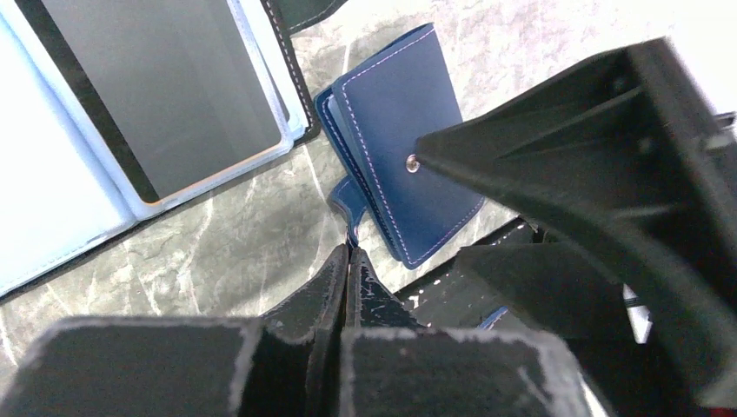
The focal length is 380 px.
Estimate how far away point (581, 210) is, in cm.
9.3
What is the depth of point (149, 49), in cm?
11.5
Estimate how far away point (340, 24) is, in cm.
17.0
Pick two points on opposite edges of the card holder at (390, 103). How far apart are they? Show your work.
Physical span ≈ 10.3 cm
Opposite edges: (366, 60), (426, 258)
Span in the image = √((426 − 366)² + (258 − 60)²) = 207 px
